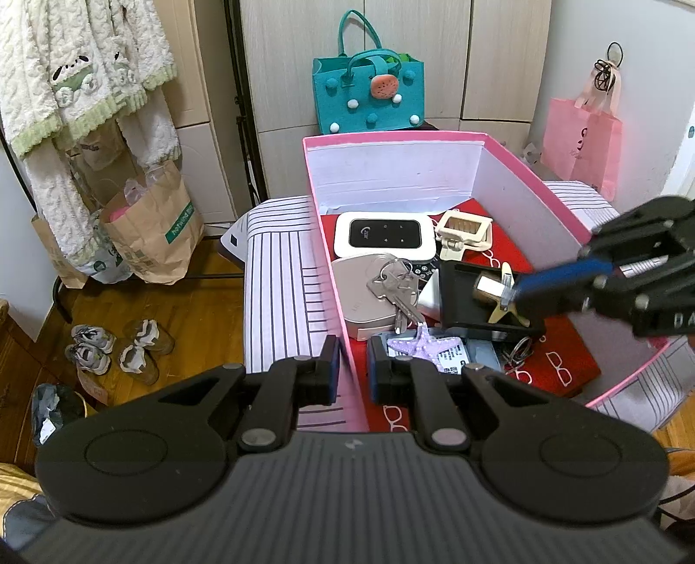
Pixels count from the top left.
Q1. Which object lies further away from the lens, point [169, 330] or point [324, 57]?
A1. point [169, 330]

Q2. depth of point [218, 50]
No need to be exact.
A2. 35 inches

Q3. What's the camera depth reading for point [551, 240]? No need to be exact.
A3. 10 inches

Q4. At what distance from the camera does point [490, 246] appear? No need to be exact.
A4. 12 inches

Q5. What's the depth of point [553, 174] in this frame? No need to be exact.
A5. 37 inches

Q6. Is distance camera to point [488, 405] smaller than 4 inches?
A6. yes

